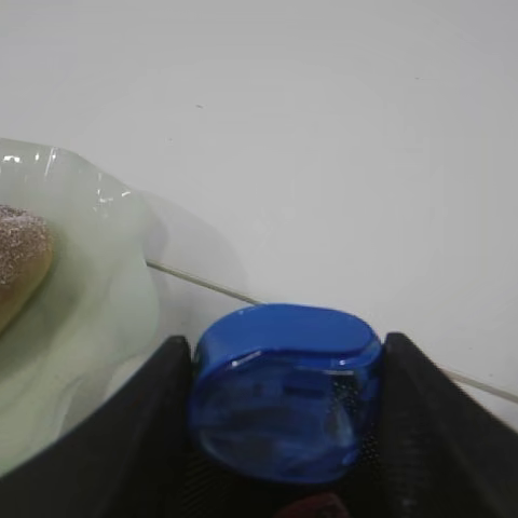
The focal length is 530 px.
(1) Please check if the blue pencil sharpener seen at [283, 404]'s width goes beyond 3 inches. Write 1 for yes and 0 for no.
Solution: 0
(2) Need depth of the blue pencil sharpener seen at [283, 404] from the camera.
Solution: About 10.9 centimeters.
